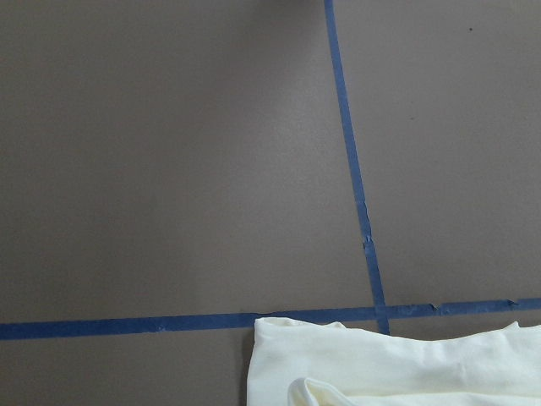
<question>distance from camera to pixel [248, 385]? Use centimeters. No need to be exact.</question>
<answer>26 cm</answer>
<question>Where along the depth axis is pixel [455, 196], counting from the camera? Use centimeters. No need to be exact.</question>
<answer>37 cm</answer>
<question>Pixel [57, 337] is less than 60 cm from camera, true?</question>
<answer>Yes</answer>
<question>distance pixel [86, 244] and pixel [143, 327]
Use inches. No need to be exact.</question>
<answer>3 in</answer>
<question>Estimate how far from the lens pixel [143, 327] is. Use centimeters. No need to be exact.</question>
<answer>26 cm</answer>
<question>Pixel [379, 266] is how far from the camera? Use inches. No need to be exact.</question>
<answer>13 in</answer>
